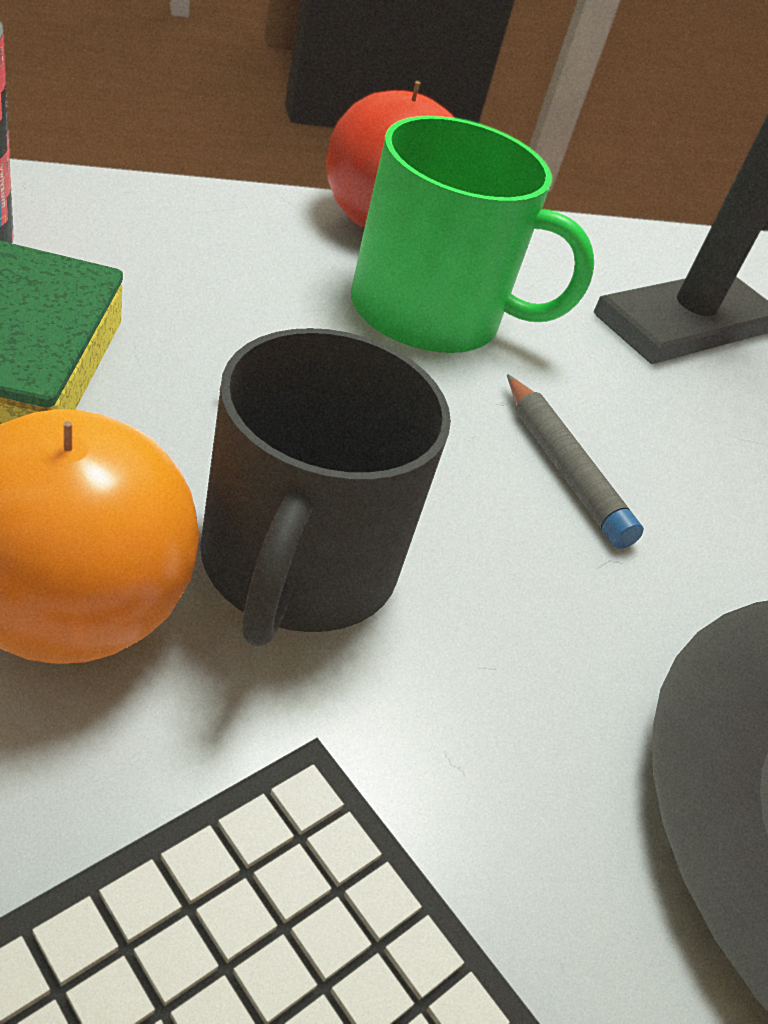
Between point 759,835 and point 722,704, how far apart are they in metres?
0.050

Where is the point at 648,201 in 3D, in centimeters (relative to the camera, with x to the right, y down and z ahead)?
(66.6, -78.2, 245.0)

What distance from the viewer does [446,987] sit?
10.66 inches

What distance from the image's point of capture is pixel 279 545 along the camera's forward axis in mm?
299

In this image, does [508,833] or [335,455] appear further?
[335,455]

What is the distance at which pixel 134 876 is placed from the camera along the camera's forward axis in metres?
0.271

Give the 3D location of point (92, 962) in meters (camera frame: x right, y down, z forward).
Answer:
(-0.076, 0.117, 0.253)

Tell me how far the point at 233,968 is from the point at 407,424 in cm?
19.8

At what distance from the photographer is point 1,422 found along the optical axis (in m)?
0.390

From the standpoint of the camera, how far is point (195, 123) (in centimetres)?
220.9

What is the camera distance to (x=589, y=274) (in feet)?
1.610

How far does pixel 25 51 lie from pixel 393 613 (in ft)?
7.735

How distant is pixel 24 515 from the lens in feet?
0.925

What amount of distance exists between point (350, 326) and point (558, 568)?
0.589ft

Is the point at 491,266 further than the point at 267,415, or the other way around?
the point at 491,266

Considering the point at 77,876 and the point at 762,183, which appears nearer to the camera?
the point at 77,876

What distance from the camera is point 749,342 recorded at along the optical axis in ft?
1.945

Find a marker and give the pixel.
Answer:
(576, 467)
